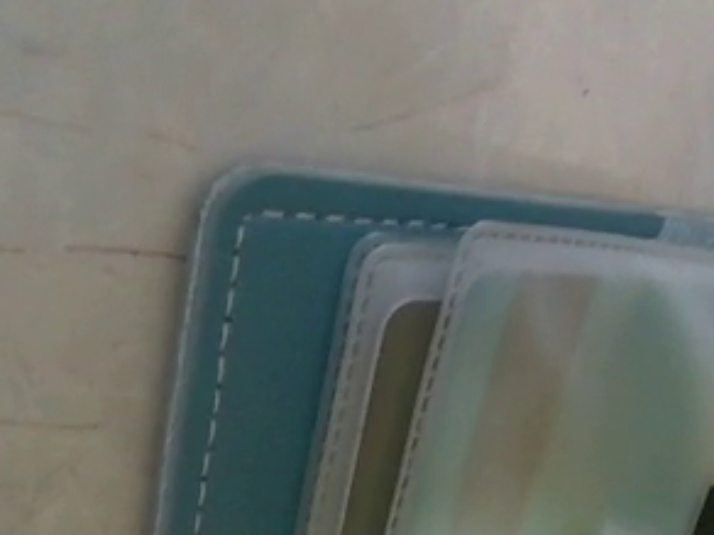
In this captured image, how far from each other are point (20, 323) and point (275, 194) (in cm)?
2.3

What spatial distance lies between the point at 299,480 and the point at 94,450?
1.9 cm

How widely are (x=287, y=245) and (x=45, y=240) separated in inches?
0.77

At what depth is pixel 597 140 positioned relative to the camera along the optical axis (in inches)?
4.20

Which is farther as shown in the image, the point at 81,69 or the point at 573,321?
the point at 573,321

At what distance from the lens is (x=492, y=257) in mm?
91

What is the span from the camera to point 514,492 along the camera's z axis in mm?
103

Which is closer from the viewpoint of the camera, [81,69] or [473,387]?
[81,69]

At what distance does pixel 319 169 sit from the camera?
0.087 metres

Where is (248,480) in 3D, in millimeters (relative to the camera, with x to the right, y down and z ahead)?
(-10, 20, 89)

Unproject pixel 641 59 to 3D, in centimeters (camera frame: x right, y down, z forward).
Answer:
(3.2, -2.3, 10.7)

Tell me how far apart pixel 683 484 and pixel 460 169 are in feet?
0.178

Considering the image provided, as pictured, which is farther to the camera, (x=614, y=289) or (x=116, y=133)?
(x=614, y=289)

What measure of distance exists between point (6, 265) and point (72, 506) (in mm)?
22

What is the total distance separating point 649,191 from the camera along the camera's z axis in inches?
4.50

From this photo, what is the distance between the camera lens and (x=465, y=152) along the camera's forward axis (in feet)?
0.316

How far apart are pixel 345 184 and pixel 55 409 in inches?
1.22

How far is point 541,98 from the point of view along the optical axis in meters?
0.100

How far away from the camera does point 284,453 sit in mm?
90

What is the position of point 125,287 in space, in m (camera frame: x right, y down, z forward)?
(-0.018, 0.002, 0.081)

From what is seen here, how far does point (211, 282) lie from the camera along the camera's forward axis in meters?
0.082
